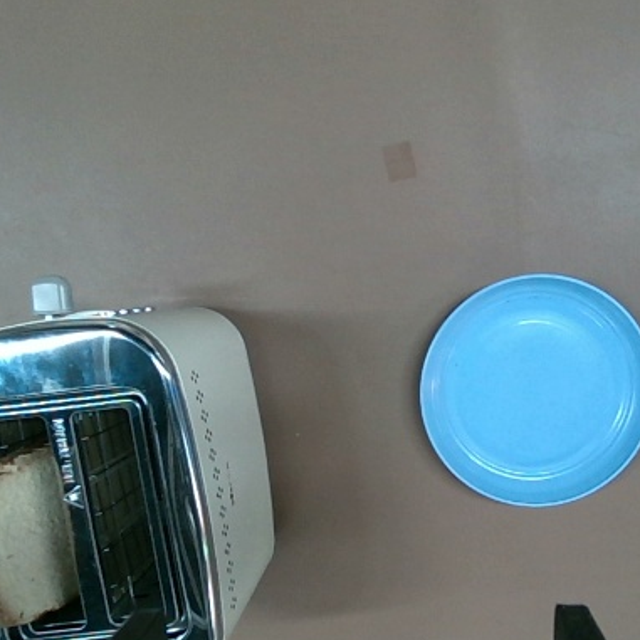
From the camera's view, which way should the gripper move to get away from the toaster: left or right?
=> right
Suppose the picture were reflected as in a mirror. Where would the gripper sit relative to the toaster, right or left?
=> left
